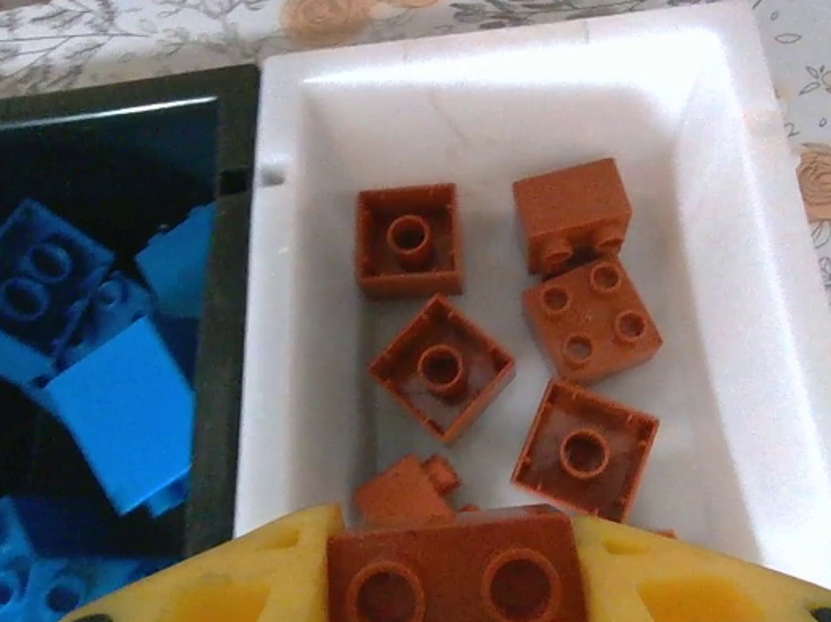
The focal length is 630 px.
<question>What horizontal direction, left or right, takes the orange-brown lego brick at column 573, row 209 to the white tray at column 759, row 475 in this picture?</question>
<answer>Right.</answer>
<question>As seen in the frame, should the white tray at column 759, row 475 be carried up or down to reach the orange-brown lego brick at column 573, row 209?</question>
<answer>Up.</answer>
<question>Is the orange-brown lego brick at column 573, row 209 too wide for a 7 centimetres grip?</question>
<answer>No.</answer>
